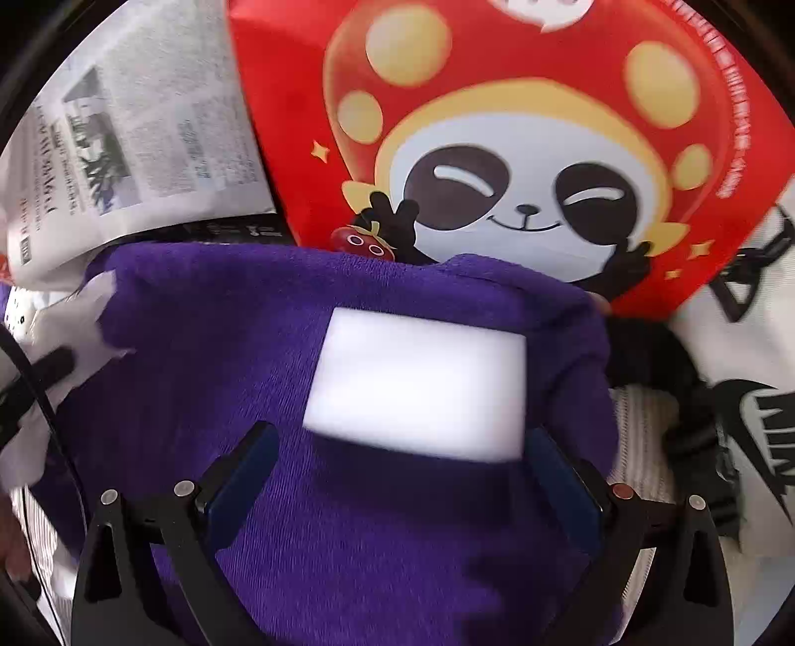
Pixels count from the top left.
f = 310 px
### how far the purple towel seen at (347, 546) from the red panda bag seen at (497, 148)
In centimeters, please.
16.4

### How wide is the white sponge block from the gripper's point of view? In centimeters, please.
5.1

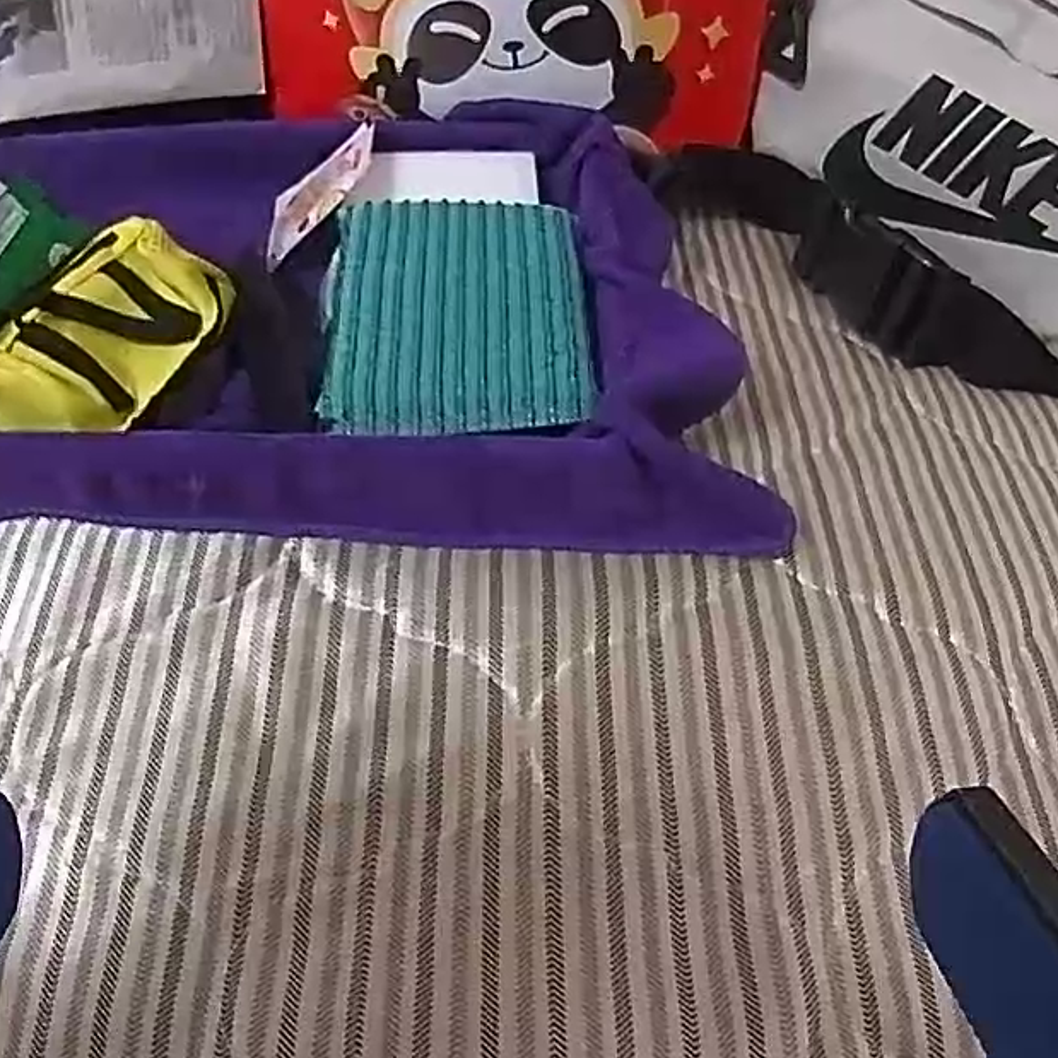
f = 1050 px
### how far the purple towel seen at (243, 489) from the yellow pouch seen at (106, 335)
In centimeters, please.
9.2

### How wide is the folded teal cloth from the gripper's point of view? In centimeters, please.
8.9

